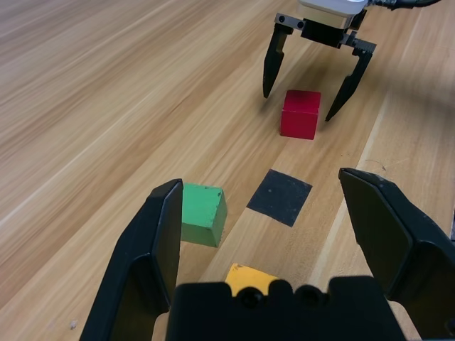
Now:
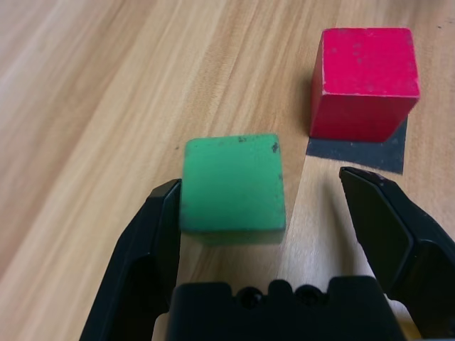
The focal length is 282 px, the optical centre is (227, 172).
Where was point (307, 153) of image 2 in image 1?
[247, 206]
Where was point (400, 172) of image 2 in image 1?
[290, 226]
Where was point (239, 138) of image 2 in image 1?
[205, 187]
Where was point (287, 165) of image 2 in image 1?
[234, 210]
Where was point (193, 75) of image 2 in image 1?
[202, 153]
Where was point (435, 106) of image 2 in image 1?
[324, 196]
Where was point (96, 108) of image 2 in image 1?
[146, 159]
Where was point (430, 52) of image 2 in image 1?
[332, 168]
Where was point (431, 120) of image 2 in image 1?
[319, 203]
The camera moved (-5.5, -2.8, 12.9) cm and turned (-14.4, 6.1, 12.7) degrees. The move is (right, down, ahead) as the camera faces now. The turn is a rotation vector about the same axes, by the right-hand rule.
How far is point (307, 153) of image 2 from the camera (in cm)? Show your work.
In image 1: (247, 206)
Lens distortion: small
Without the rotation = (247, 206) rotated by (14.4, -6.1, -12.7) degrees = (216, 133)
Shift in x = 216 - 307 = -91 px
Pixels from centre = 216 - 227 = -11 px
Depth = (focal length · move right - pixels from centre · move ahead) / shift = (282 · (-5.5) - (-11) · 12.9) / (-91) = (-1551 - (-141.9)) / (-91) = -1409.1 / (-91) = 15.5 cm
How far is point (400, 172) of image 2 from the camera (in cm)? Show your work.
In image 1: (290, 226)
Lens distortion: small
Without the rotation = (290, 226) rotated by (14.4, -6.1, -12.7) degrees = (261, 143)
Shift in x = 261 - 400 = -139 px
Pixels from centre = 261 - 227 = 34 px
Depth = (focal length · move right - pixels from centre · move ahead) / shift = (282 · (-5.5) - 34 · 12.9) / (-139) = (-1551 - 438.6) / (-139) = -1989.6 / (-139) = 14.3 cm
